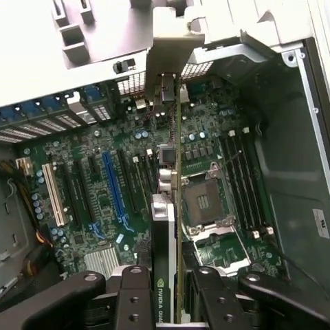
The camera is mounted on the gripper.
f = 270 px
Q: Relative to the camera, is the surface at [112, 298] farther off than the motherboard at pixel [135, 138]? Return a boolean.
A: False
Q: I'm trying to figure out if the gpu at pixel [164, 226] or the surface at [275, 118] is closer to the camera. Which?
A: The gpu at pixel [164, 226].
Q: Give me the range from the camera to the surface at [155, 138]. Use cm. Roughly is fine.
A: Approx. 38cm.
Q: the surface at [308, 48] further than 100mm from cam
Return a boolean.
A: True
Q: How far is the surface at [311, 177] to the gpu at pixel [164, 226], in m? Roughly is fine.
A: Approx. 0.22m.
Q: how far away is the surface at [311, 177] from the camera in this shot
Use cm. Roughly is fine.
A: Approx. 28cm.
